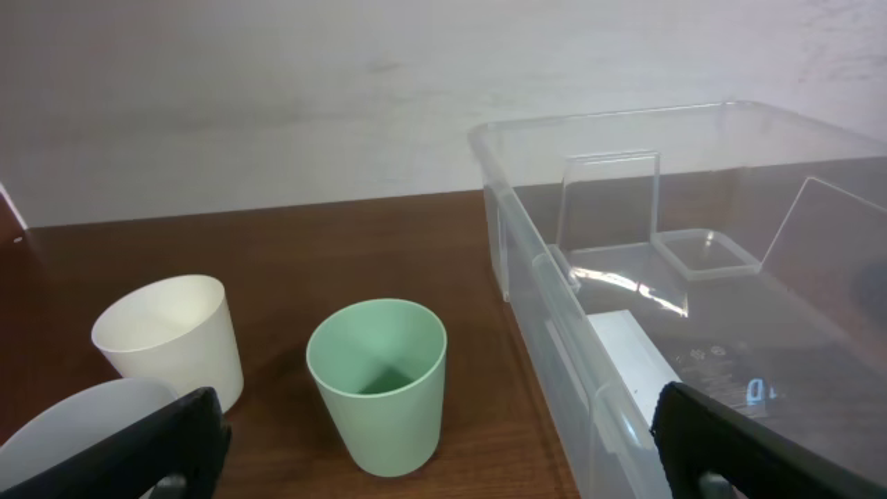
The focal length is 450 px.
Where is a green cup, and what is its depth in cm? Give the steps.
Pixel: (377, 347)
Endpoints: (356, 304), (427, 459)
Size in the image = sqrt((427 - 356)^2 + (459 - 304)^2) = 170 px
Actual size ≈ 10.1 cm
Depth = focal length * actual size / size in the image = 450 * 10.1 / 170 = 26.7 cm
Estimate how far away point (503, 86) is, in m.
0.56
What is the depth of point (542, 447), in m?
0.28
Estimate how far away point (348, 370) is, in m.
0.28
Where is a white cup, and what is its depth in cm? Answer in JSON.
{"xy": [108, 406], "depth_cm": 23.3}
